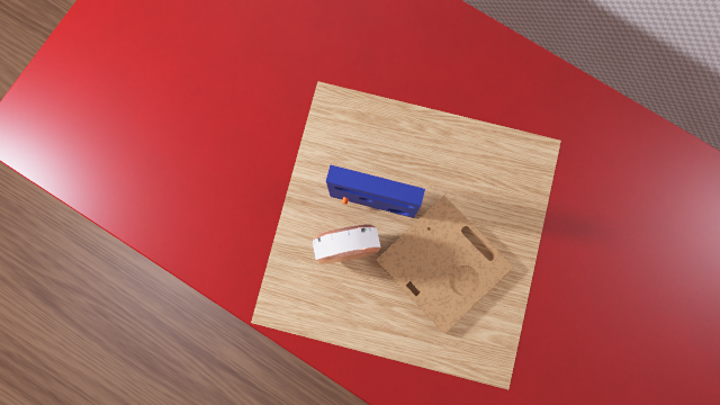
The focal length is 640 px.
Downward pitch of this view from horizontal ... 81 deg
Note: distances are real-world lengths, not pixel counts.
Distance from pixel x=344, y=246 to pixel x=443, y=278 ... 15.4 cm
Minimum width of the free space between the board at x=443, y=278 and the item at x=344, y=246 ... 1.1 cm
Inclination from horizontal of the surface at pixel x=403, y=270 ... 0 deg
